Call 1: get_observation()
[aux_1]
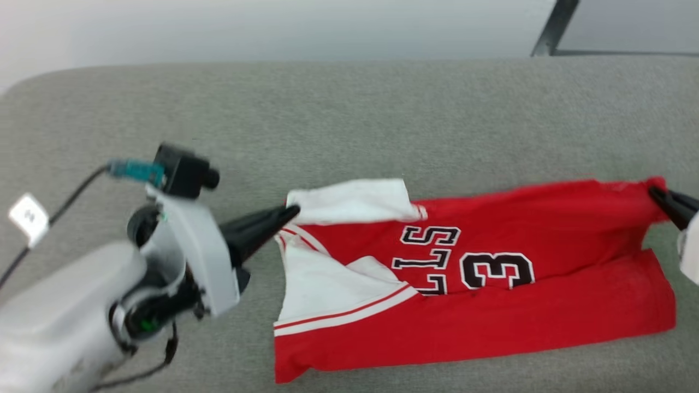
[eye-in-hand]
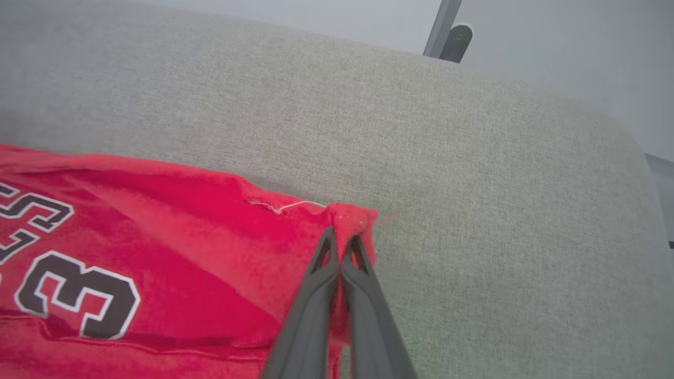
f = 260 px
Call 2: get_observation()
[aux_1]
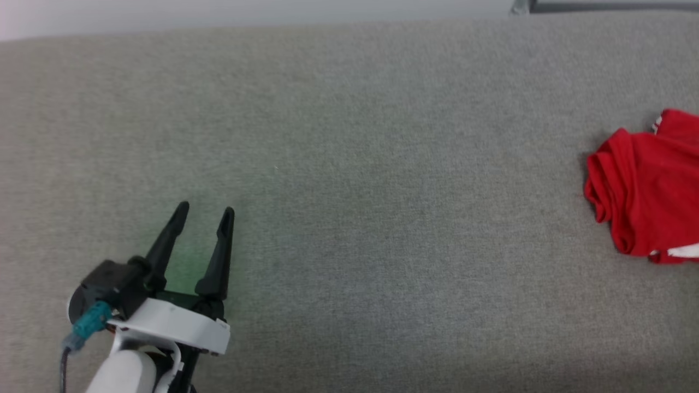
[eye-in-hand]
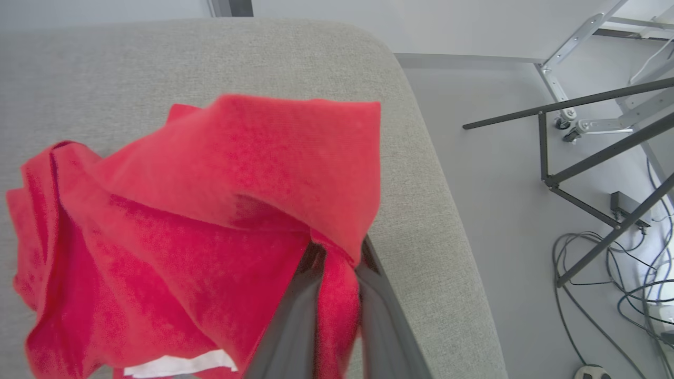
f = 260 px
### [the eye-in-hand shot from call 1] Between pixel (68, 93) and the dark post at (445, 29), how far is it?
My estimate is 574 mm.

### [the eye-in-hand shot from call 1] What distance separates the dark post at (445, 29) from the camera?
Looks like 498 mm.

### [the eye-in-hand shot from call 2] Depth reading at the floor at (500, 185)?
I'd say 811 mm.

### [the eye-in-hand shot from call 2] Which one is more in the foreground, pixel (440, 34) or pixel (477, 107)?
pixel (440, 34)

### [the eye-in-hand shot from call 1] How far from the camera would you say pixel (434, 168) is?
Depth: 218 mm.

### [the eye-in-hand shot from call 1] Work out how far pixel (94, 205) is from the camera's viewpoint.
Depth: 176 mm.

